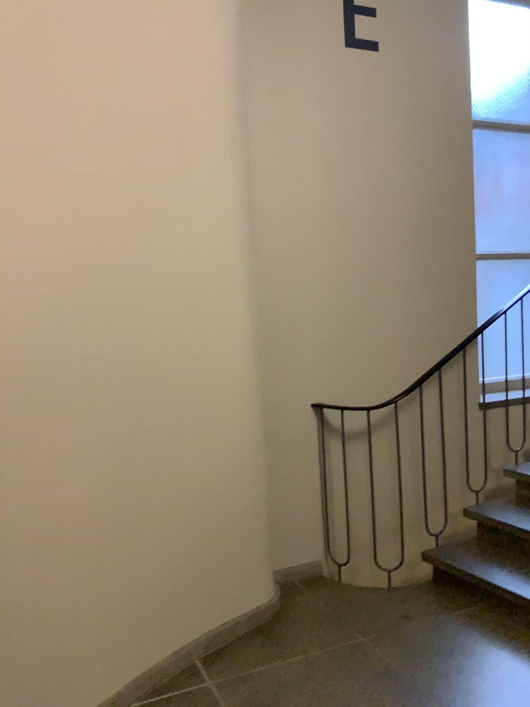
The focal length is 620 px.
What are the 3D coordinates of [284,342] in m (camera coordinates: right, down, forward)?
(0.10, -0.06, 3.17)

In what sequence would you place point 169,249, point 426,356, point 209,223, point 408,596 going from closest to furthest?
point 169,249 → point 209,223 → point 408,596 → point 426,356

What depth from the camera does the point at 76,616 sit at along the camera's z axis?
2050mm

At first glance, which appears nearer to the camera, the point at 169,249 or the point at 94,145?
the point at 94,145

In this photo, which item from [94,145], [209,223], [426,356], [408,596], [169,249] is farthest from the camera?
[426,356]

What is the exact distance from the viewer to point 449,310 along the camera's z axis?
359cm

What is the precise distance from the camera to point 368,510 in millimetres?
3334

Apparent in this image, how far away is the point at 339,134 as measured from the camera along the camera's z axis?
10.7ft

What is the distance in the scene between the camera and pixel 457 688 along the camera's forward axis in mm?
2220

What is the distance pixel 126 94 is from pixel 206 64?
1.59 feet

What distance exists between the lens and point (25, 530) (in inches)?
73.0

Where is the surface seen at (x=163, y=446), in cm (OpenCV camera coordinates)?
(-40, 36, 240)

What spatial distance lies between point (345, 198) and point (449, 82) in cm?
100

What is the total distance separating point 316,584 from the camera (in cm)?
314

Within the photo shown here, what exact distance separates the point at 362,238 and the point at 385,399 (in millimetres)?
885

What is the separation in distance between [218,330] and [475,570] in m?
1.60

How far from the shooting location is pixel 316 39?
3.18 metres

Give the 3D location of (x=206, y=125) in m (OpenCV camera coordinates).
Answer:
(-0.24, -0.95, 2.56)

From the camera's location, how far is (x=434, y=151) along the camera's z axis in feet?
11.5

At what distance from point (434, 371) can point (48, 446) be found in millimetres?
1970

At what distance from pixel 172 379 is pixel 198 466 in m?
0.39

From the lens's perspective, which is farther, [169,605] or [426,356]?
[426,356]

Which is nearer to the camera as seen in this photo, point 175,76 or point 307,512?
point 175,76
